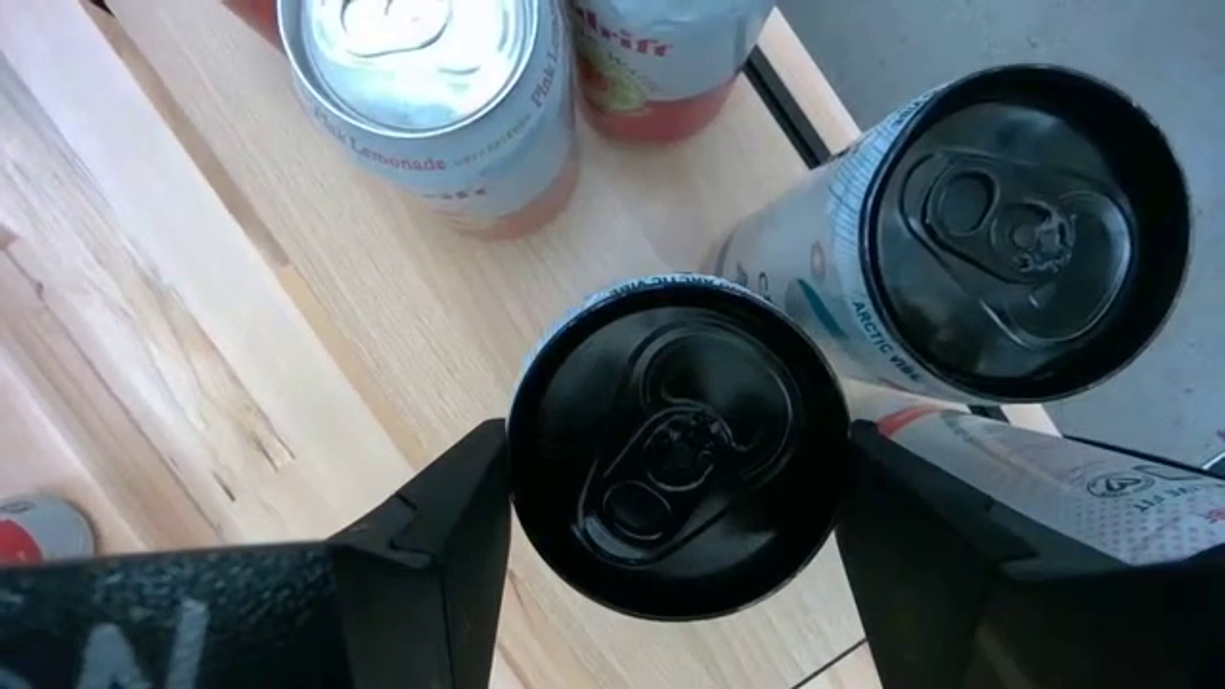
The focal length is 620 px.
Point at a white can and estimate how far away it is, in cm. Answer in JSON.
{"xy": [1134, 506], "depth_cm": 11.7}
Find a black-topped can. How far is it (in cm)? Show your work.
Pixel: (971, 255)
Edge pixels: (881, 124), (1077, 391)
Span in pixels = √((1077 − 881)² + (391 − 124)²) = 331 px
Actual span ≈ 5.5 cm
Depth = focal length × actual span / span in pixels = 620 × 5.5 / 331 = 10.3 cm
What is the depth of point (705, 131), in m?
0.25
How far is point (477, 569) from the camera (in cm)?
7.5
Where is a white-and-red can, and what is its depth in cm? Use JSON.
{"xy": [665, 48], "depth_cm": 15.8}
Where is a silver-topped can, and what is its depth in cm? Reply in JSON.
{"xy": [431, 77], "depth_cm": 13.4}
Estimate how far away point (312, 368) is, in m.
0.30
